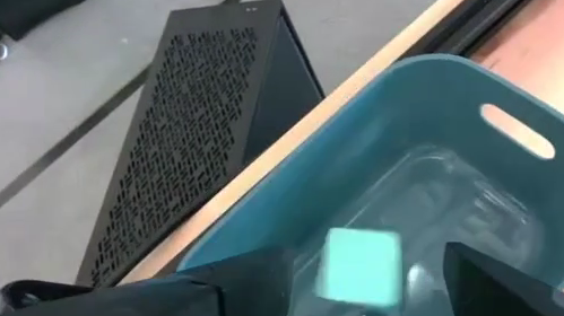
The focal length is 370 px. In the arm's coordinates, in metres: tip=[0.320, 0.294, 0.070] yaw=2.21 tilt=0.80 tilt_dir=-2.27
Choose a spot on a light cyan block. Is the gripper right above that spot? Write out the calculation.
Light cyan block: pixel (361, 266)
Going straight down, the gripper lands at: (382, 284)
Offset right in the picture ~ -0.008 m
Offset up in the picture ~ 0.007 m
Picture right, in the arm's axes = (cos(yaw), sin(yaw)) = (cos(2.21), sin(2.21)) = (-0.597, 0.803)
Picture up, in the arm's axes = (-sin(yaw), cos(yaw)) = (-0.803, -0.597)
Move = offset right * picture right + offset up * picture up = -0.008 * (-0.597, 0.803) + 0.007 * (-0.803, -0.597) = (-0.001, -0.011) m
New position = tip + move = (0.320, 0.294) + (-0.001, -0.011) = (0.319, 0.283) m
Distance to move = sqrt((-0.001)**2 + (-0.011)**2) = 0.011 m
Lined up (within 0.02 m)? 0.011 < 0.02, so yes
